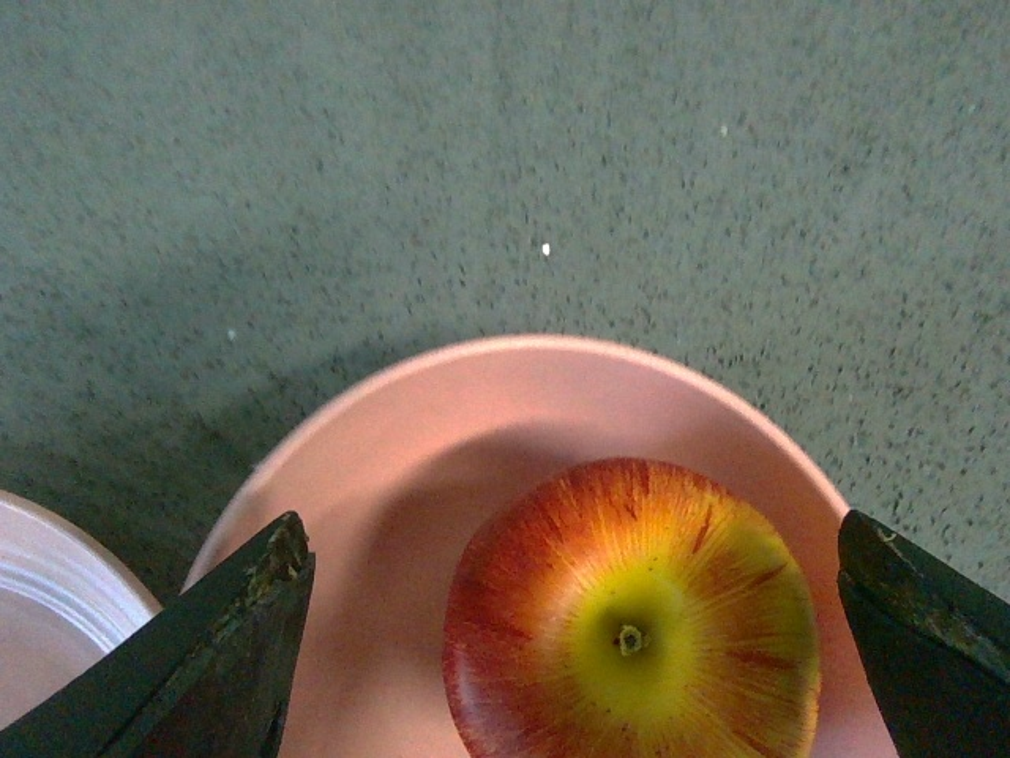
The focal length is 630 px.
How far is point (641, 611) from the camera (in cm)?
10.0
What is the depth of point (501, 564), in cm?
10.8
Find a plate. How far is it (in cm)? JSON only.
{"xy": [71, 600], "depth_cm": 14.7}
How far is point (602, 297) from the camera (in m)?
0.206
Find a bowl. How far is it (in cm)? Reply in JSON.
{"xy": [404, 461], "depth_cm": 14.4}
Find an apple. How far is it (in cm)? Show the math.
Position in the image: (628, 615)
Endpoints: (447, 607), (811, 607)
Apparent size = 811 - 447 = 364 px
Physical size ≈ 6.1 cm
Depth = focal length · physical size / apparent size = 630 · 6.1 / 364 = 10.6 cm
